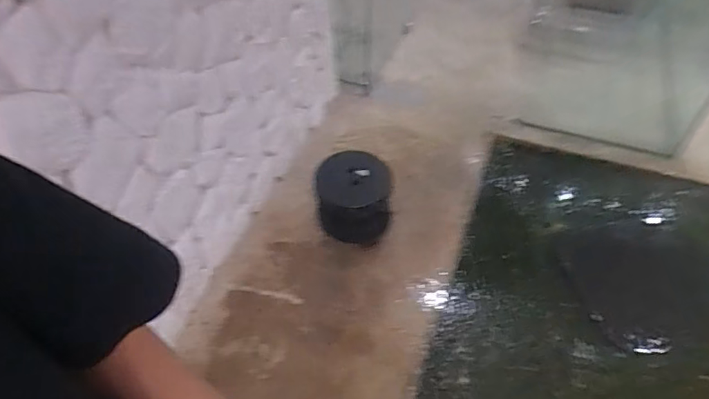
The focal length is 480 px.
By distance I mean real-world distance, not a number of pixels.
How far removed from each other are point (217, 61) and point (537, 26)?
1.438 m

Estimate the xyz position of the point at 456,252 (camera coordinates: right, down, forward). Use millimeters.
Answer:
(309, 160, 1468)

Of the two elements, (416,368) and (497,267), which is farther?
(497,267)

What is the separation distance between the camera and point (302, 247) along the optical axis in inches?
57.58

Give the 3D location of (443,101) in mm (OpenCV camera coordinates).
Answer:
(342, -376, 1865)

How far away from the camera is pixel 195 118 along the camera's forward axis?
1133mm

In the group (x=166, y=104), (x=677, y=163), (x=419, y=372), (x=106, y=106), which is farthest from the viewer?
(x=677, y=163)

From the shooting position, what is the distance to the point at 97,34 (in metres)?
0.831

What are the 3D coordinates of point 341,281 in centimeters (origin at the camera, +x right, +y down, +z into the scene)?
(-3.7, 23.6, 139.8)

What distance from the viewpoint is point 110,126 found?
0.905m

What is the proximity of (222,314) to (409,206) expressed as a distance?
2.120 ft

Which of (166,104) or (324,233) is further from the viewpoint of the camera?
(324,233)

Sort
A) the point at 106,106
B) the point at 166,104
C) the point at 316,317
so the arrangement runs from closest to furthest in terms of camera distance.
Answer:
the point at 106,106 → the point at 166,104 → the point at 316,317

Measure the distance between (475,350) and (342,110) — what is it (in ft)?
3.149

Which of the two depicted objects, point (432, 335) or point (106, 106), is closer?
point (106, 106)

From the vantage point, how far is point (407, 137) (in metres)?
1.730

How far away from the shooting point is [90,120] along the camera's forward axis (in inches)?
33.77

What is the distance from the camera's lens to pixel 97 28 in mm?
825

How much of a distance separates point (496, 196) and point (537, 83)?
54.5 cm

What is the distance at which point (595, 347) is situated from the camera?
1.263m

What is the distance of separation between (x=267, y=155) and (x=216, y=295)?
0.450m

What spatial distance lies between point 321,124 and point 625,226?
104.7cm

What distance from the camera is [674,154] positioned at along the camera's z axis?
1641 mm
